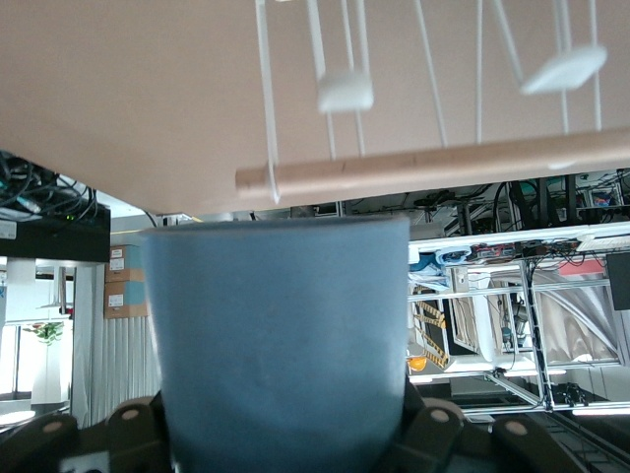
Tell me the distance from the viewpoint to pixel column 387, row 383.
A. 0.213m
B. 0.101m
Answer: B.
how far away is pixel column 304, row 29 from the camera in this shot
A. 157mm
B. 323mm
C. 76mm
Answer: B.
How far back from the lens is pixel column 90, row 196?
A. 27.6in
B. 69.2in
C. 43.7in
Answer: A.
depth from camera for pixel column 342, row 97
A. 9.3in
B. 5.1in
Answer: B.
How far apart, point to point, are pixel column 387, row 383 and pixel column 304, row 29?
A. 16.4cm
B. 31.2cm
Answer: B.
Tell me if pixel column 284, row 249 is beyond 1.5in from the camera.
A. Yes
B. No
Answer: A.
